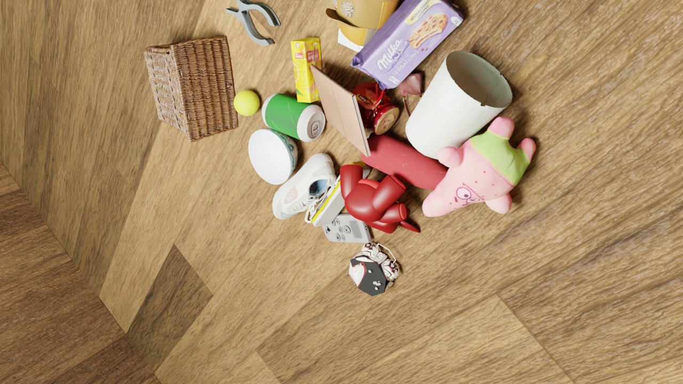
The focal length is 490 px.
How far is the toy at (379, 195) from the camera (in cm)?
106.7
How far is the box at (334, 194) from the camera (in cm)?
116.3
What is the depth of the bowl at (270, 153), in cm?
124.2
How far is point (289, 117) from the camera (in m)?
1.111
